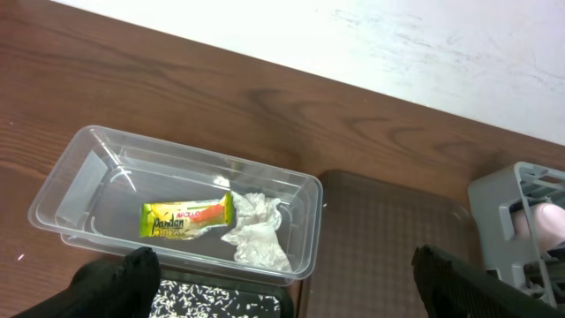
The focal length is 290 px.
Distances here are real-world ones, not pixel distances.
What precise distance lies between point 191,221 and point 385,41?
1.508ft

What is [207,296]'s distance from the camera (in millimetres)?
389

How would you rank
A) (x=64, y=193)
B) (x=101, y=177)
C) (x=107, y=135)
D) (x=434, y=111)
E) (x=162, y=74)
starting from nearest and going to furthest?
(x=64, y=193) < (x=107, y=135) < (x=101, y=177) < (x=162, y=74) < (x=434, y=111)

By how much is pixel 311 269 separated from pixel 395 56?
0.43 metres

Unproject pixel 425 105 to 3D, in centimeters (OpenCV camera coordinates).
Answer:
(32.2, -12.2, 64.7)

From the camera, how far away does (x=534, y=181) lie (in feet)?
1.66

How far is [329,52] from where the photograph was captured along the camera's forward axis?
1.870 ft

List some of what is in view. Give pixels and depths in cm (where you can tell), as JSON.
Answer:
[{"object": "white napkin", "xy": [257, 231], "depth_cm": 40.1}, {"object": "yellow-green wrapper", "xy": [186, 219], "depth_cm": 41.7}, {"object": "clear tub", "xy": [80, 168]}]

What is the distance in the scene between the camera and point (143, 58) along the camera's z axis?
55.9 cm

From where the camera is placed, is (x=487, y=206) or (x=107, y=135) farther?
(x=487, y=206)

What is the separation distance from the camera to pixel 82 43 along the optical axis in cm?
54.8

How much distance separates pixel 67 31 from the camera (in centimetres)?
55.4

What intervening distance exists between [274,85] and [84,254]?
16.90 inches

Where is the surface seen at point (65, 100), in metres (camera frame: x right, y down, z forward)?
(-0.375, -0.101, 0.487)

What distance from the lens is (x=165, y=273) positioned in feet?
1.28

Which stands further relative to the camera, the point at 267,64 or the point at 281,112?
the point at 267,64

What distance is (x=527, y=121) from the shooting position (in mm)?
635

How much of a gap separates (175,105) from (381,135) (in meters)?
0.41
